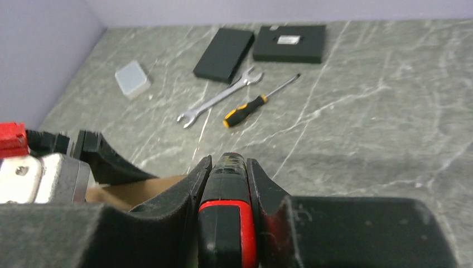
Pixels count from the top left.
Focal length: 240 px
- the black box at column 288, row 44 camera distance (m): 0.559
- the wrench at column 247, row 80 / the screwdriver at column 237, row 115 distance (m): 0.108
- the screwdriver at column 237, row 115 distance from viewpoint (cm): 49.6
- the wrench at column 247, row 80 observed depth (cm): 55.8
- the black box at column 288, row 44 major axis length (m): 0.159
